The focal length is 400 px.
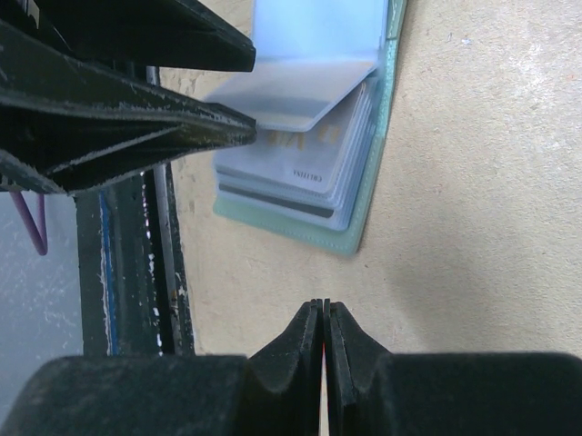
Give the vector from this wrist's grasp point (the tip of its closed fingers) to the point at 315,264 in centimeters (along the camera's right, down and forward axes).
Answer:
(0.1, -1.3, 5.9)

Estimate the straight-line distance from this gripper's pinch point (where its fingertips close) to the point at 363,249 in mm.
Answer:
52

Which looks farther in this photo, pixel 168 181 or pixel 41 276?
pixel 41 276

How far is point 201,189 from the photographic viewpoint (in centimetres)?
27.5

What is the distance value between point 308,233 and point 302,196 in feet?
0.069

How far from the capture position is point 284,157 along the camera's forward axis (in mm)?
204

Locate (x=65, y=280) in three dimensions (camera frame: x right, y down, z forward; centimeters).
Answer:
(-21.1, 5.9, 39.0)

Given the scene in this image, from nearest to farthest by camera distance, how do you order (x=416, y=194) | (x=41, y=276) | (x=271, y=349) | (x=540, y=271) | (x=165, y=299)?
(x=271, y=349)
(x=540, y=271)
(x=416, y=194)
(x=165, y=299)
(x=41, y=276)

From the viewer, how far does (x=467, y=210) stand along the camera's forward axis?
0.154 metres

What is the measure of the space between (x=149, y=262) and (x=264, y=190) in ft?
0.444

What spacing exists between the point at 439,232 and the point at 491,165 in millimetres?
34

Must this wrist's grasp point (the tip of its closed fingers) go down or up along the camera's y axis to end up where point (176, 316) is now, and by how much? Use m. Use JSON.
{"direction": "down", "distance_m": 0.032}

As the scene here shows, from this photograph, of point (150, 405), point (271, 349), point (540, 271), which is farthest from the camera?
point (540, 271)

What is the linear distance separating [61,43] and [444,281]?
181 millimetres

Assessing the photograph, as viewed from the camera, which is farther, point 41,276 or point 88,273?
point 41,276

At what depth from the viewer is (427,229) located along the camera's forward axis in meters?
0.165

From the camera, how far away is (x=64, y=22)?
0.521 ft

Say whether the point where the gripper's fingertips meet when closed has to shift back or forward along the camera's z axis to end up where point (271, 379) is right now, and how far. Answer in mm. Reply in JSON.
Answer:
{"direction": "back", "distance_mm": 105}

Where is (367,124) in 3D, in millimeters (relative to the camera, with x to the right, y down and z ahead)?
(35, -43, 179)

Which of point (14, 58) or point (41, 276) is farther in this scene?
point (41, 276)

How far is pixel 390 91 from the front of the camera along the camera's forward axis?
18.1 centimetres

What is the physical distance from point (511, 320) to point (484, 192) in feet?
0.165

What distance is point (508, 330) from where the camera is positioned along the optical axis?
14.0 centimetres

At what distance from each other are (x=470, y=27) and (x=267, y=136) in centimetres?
10.9

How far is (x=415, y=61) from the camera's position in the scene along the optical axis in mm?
175

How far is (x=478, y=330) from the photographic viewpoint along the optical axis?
0.483 ft

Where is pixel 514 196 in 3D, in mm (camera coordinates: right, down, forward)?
(85, -8, 143)
